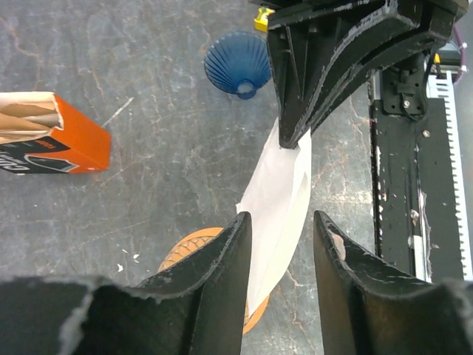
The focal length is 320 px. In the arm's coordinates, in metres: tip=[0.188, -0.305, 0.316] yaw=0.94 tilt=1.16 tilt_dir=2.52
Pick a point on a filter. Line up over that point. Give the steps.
Filter: pixel (237, 68)
Going straight down, the gripper lands at: (282, 229)
Gap right in the image ≈ -0.067 m
Gap up in the image ≈ 0.252 m
Image right, in the arm's axes = (cos(yaw), sin(yaw)) = (cos(0.94), sin(0.94)) = (0.590, 0.808)
Image up, in the arm's axes = (-sin(yaw), cos(yaw)) = (-0.808, 0.590)
Move = gap right × image right + gap up × image up = -0.067 × (0.590, 0.808) + 0.252 × (-0.808, 0.590) = (-0.243, 0.095) m
Target = tip + move = (0.188, -0.305) + (-0.243, 0.095) = (-0.055, -0.210) m
Distance to move = √((-0.243)² + 0.095²) = 0.261 m
Lined up to begin with (within 0.02 m)? 0.261 ≥ 0.02, so no
